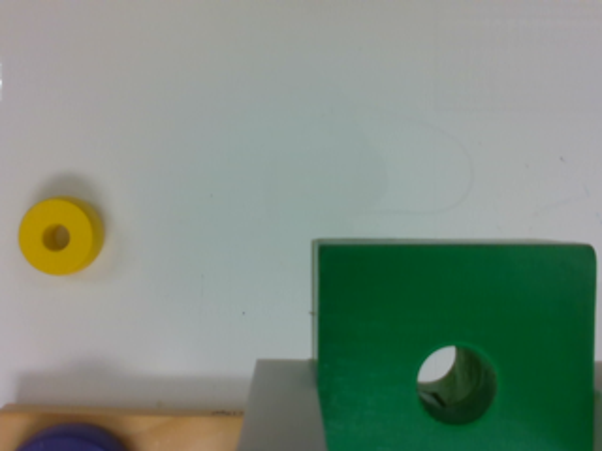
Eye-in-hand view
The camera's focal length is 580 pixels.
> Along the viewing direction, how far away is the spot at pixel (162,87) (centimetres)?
Roughly 36.0 centimetres from the viewpoint.
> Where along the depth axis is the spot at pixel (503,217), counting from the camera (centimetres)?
Depth: 36.6 centimetres.
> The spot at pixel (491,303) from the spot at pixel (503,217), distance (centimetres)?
About 27.3 centimetres, straight-line.
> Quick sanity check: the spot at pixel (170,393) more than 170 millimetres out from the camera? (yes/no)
yes
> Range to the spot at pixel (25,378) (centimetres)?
Maybe 36.1 centimetres.
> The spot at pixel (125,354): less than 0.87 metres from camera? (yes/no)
yes
